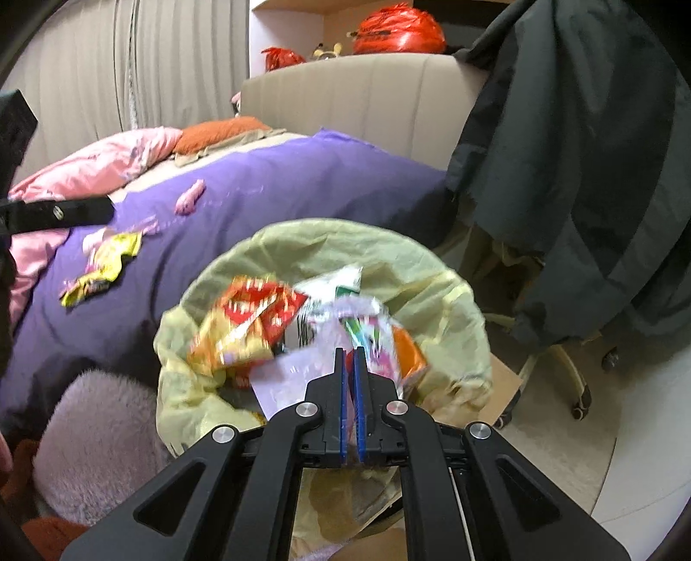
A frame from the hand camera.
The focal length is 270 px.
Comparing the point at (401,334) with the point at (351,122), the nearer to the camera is the point at (401,334).
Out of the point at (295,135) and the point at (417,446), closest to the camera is the point at (417,446).
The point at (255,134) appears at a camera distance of 90.8 centimeters.
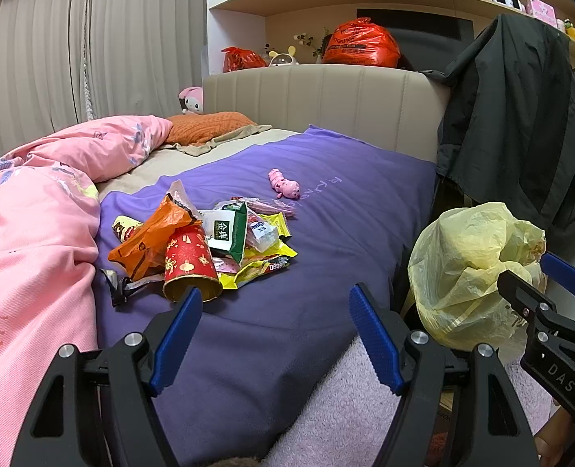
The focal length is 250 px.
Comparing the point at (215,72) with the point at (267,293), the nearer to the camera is the point at (267,293).
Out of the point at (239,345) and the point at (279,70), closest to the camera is the point at (239,345).
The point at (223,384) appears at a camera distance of 20.0 centimeters.
